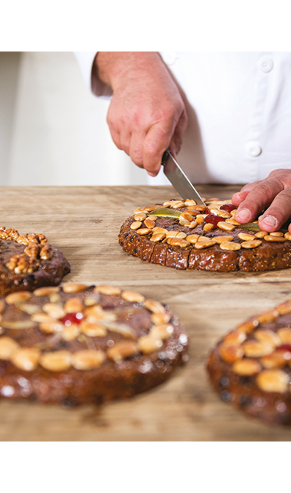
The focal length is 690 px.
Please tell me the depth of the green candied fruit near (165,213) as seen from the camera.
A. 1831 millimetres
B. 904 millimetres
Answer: B. 904 millimetres
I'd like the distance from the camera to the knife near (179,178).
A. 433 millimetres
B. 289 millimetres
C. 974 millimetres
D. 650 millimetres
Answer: C. 974 millimetres
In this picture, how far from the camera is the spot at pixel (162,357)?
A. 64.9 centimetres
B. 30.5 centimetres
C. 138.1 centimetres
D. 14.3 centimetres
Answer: A. 64.9 centimetres
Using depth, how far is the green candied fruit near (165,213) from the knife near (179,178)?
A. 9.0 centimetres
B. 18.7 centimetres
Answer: A. 9.0 centimetres
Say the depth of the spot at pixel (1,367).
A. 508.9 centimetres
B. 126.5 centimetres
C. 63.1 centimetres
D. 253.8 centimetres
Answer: C. 63.1 centimetres
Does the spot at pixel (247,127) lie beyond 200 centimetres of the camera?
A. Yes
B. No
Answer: B. No
